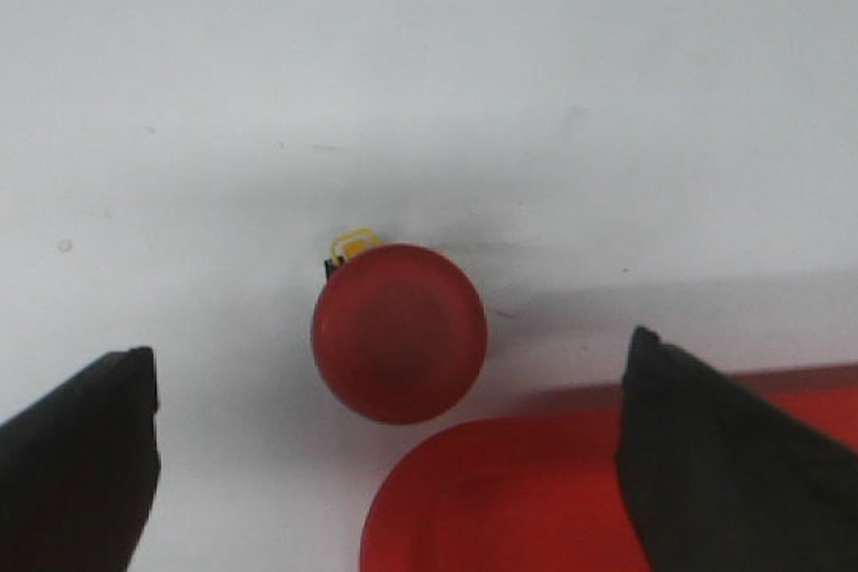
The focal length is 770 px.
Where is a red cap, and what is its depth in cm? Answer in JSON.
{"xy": [401, 333], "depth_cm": 17.1}
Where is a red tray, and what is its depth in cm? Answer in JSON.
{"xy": [544, 527], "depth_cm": 24.1}
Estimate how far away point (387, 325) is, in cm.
17.1
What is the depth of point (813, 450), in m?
0.08
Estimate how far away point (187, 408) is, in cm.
23.9
